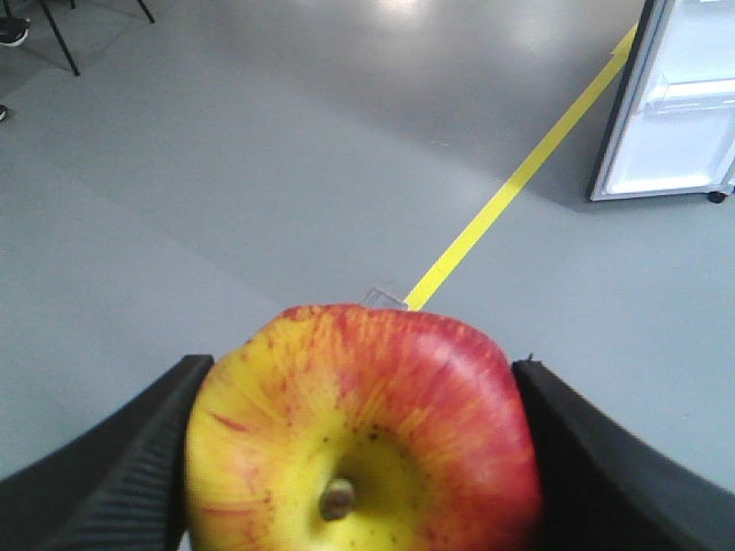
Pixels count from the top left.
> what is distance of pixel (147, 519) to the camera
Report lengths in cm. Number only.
8.4
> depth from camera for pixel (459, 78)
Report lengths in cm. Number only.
217.4
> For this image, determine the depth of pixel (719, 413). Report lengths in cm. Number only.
126.4
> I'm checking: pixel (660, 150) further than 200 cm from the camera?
no
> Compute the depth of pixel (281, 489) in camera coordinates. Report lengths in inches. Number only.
3.8
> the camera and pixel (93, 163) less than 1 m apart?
no
